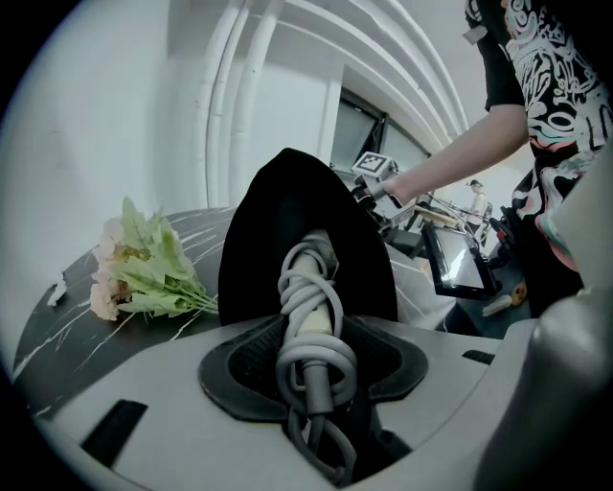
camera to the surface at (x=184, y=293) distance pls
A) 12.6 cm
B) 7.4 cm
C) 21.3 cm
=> A
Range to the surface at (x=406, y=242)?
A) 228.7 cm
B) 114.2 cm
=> B
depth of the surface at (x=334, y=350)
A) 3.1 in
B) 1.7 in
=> A
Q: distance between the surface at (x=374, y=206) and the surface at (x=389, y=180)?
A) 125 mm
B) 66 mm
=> B
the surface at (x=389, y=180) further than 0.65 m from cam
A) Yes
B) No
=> B
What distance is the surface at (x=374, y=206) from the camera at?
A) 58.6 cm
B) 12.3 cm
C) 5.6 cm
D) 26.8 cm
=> D
